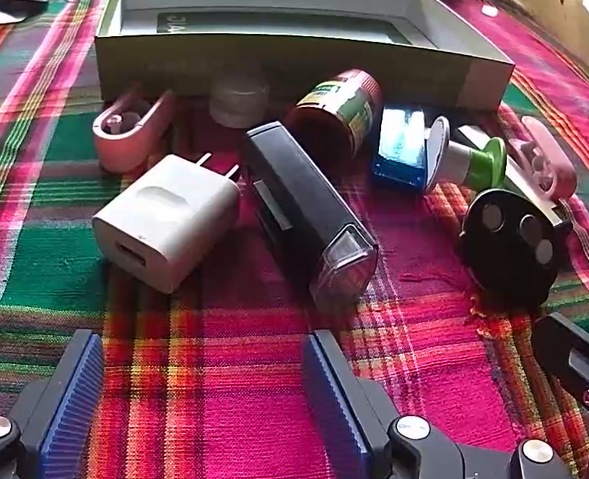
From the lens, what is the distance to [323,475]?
105 mm

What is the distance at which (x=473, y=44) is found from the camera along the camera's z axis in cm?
26.9

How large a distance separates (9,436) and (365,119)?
167 mm

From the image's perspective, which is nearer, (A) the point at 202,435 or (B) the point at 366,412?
(B) the point at 366,412

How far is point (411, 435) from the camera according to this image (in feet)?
0.25

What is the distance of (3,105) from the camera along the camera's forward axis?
19.2 cm

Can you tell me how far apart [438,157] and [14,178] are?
173 millimetres

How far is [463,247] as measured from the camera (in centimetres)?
15.4

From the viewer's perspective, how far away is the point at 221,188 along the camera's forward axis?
14.1 cm

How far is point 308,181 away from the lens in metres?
0.14

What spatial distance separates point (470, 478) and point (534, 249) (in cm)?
10.9

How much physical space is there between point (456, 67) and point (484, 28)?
0.23m

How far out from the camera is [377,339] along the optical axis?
137 mm

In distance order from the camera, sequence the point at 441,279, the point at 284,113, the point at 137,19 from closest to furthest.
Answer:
the point at 441,279 < the point at 284,113 < the point at 137,19

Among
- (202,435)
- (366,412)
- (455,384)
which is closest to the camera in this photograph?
(366,412)

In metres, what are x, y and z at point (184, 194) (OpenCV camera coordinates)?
(-0.035, -0.014, 0.137)

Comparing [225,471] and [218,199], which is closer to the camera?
[225,471]

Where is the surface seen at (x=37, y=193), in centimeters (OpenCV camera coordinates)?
(-10.1, -1.8, 15.4)

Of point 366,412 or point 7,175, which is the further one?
point 7,175

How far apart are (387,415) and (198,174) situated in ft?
0.32

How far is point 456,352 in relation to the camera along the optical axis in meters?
0.14

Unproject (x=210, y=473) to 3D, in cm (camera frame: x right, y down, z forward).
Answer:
(-1.9, 6.0, 10.0)

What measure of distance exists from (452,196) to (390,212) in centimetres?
3.6
